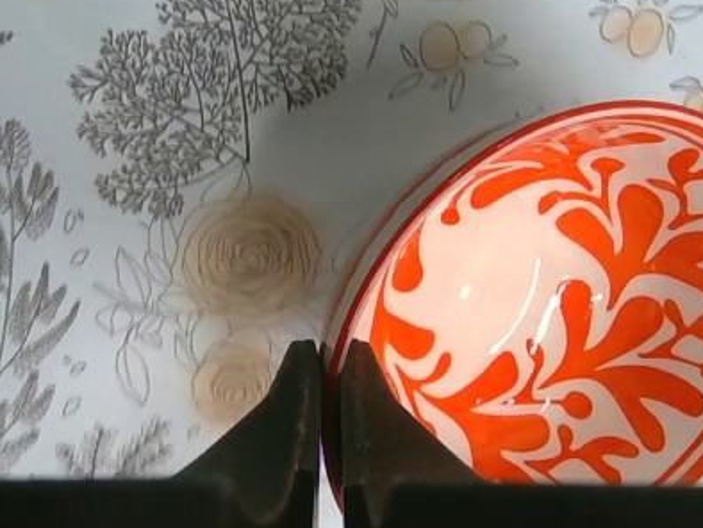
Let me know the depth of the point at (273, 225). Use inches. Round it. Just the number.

8

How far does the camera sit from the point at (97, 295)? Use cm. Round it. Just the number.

19

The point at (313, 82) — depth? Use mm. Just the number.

184

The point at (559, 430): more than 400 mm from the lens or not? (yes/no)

no

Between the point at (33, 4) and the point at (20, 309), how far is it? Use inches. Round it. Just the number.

3

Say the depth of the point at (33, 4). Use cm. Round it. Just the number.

16

